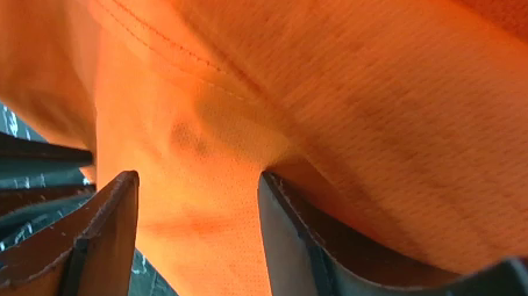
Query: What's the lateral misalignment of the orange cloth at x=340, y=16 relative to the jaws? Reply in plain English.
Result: The side offset from the fingertips to the orange cloth works out to 29 millimetres right.
